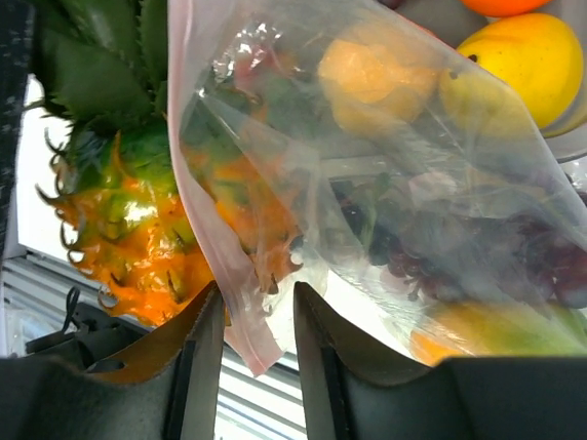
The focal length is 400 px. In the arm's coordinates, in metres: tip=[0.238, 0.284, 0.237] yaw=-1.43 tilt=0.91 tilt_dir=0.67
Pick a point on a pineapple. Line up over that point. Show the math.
Pineapple: pixel (100, 60)
Spot straight below the gripper: (258, 291)
Error right in the picture: about -0.026 m
Error up in the picture: about 0.075 m
Picture right, in the arm's axes = (cos(yaw), sin(yaw)) = (cos(-1.43), sin(-1.43)) = (0.140, -0.990)
Picture up, in the arm's axes = (-sin(yaw), cos(yaw)) = (0.990, 0.140)
Move = error right * picture right + error up * picture up = -0.026 * (0.140, -0.990) + 0.075 * (0.990, 0.140) = (0.071, 0.036) m
Target = tip + move = (0.238, 0.284) + (0.071, 0.036) = (0.309, 0.320) m
Distance to move = sqrt(0.071^2 + 0.036^2) = 0.080 m
Already lined up (within 0.02 m)? 0.080 >= 0.02, so no
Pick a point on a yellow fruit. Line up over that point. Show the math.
Yellow fruit: pixel (531, 50)
Spot straight below the gripper: (258, 291)
Error right in the picture: about 0.080 m
Error up in the picture: about 0.112 m
Picture right, in the arm's axes = (cos(yaw), sin(yaw)) = (cos(-1.43), sin(-1.43)) = (0.140, -0.990)
Picture up, in the arm's axes = (-sin(yaw), cos(yaw)) = (0.990, 0.140)
Move = error right * picture right + error up * picture up = 0.080 * (0.140, -0.990) + 0.112 * (0.990, 0.140) = (0.122, -0.064) m
Target = tip + move = (0.238, 0.284) + (0.122, -0.064) = (0.360, 0.220) m
Distance to move = sqrt(0.122^2 + (-0.064)^2) = 0.138 m
Already lined up (within 0.02 m)? 0.138 >= 0.02, so no
